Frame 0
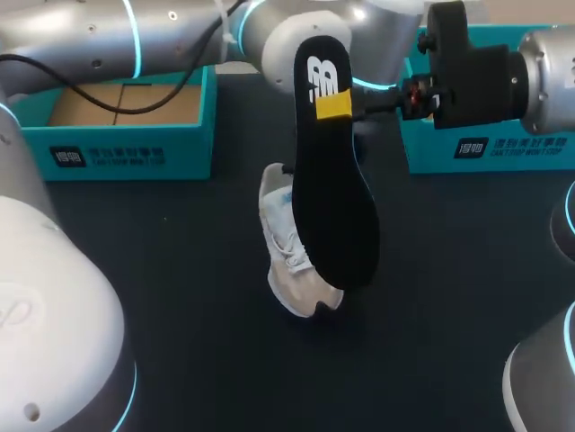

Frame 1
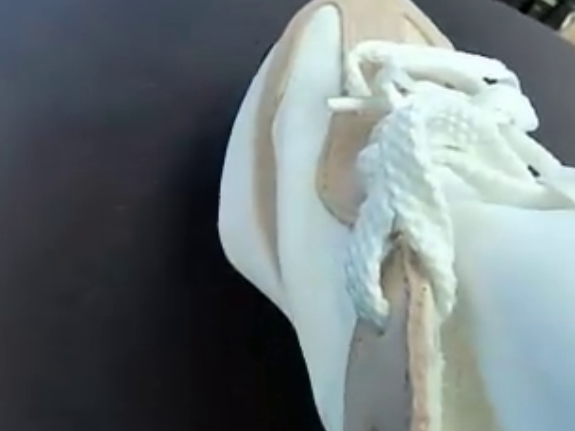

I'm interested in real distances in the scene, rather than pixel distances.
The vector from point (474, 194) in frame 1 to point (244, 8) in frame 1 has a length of 0.28 m.
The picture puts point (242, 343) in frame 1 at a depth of 0.19 m.
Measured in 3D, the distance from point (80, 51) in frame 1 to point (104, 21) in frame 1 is 0.04 m.
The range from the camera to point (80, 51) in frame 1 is 0.26 m.
